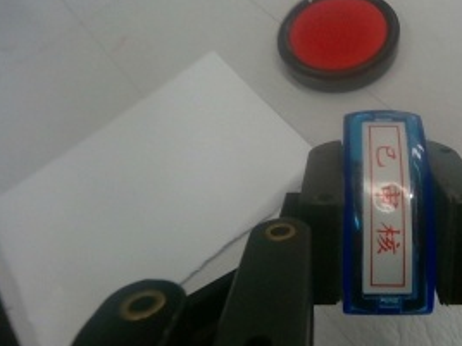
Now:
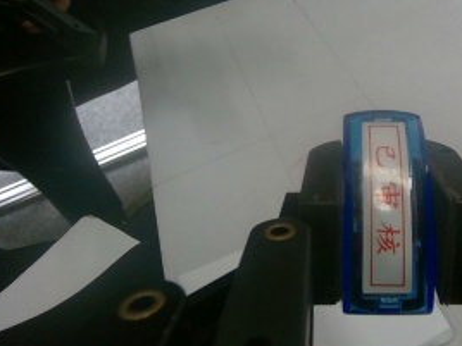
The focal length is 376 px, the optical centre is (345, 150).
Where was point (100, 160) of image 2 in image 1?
out of view
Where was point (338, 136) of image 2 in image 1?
[165, 2]
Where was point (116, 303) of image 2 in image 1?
on the gripper
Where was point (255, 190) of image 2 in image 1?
[72, 85]
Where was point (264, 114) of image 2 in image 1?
[67, 1]
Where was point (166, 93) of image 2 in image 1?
out of view
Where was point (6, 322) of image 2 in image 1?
out of view
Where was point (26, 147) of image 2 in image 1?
out of view
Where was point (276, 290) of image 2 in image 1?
on the gripper
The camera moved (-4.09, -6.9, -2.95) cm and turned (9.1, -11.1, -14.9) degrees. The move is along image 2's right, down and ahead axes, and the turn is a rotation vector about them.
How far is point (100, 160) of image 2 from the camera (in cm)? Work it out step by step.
Same point in image 1: out of view, so can't triangulate
Estimated depth ~ 127.0 cm
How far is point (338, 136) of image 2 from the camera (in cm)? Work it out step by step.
Same point in image 1: (165, 2)
Lens distortion: small
Without the rotation = (165, 2) rotated by (-9.1, 11.1, 14.9) degrees = (285, 46)
Disparity in y = 46 - 136 = -90 px
Pixels from centre = 46 - 150 = -104 px
Depth = (focal length * move down - pixels from centre * move ahead) / disparity = (376 * (-6.9) - (-104) * (-2.95)) / (-90) = (-2594.4 - 306.8) / (-90) = -2901.2 / (-90) = 32.2 cm
